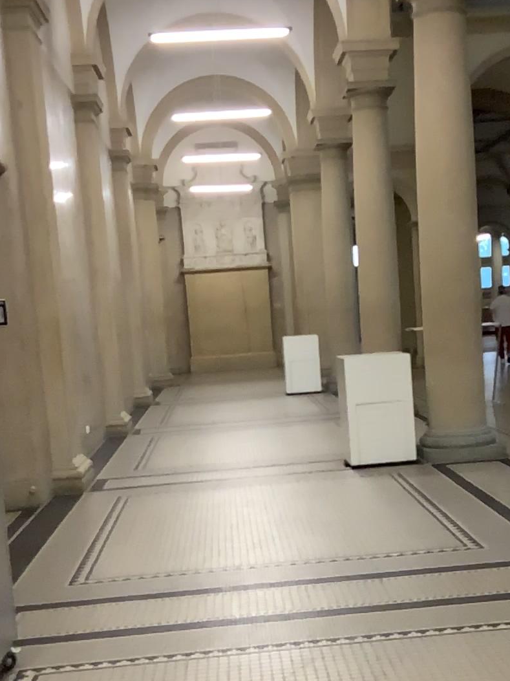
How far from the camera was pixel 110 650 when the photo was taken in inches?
175

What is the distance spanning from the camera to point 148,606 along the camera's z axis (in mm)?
4827

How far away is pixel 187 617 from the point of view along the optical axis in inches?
186

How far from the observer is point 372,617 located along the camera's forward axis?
4.61 metres

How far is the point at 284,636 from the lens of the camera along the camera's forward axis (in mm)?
4473
